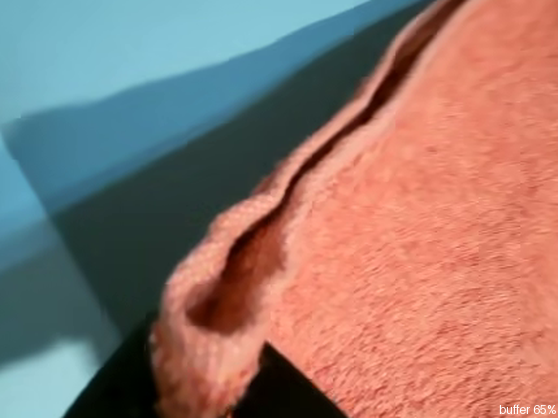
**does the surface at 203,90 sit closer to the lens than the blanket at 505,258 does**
Yes

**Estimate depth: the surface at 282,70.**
5.4 inches

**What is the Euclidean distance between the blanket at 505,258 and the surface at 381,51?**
3.2 inches

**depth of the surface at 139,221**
5.2 inches

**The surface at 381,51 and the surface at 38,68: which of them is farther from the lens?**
The surface at 381,51

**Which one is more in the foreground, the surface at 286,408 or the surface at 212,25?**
The surface at 286,408

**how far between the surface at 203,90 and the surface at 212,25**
0.7 inches

